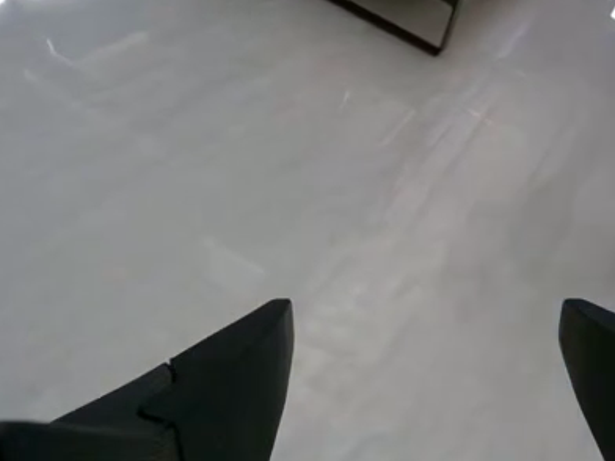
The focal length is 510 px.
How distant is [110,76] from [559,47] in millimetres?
312

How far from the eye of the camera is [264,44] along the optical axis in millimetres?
298

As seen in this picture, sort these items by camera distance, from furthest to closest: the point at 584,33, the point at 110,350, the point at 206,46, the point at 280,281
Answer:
the point at 584,33 > the point at 206,46 > the point at 280,281 > the point at 110,350

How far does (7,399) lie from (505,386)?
0.515ft

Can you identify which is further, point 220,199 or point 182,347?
point 220,199

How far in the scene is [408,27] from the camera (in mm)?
323

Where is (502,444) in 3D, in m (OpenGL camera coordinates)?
(0.066, -0.072, -0.162)

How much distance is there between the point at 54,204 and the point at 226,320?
80 millimetres

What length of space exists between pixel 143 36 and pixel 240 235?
0.143 metres

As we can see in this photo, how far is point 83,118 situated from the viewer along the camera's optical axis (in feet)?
0.768

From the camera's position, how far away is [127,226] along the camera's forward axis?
200mm

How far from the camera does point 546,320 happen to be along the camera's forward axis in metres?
0.199

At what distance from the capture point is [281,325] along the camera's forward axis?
96 mm

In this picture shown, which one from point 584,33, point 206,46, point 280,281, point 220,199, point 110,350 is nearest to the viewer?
point 110,350

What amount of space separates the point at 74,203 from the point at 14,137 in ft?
0.144

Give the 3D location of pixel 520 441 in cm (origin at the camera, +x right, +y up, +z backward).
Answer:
(7.2, -7.2, -16.4)

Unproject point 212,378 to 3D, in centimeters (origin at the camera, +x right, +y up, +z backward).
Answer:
(-1.3, -2.0, -7.2)

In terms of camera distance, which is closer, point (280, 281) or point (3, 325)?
point (3, 325)

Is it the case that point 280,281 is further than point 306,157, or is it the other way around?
point 306,157

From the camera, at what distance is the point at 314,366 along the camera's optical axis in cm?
17.3

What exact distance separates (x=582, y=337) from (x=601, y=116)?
0.279 meters

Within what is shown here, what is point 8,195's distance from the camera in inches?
7.91

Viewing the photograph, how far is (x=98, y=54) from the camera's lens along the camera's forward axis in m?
0.266
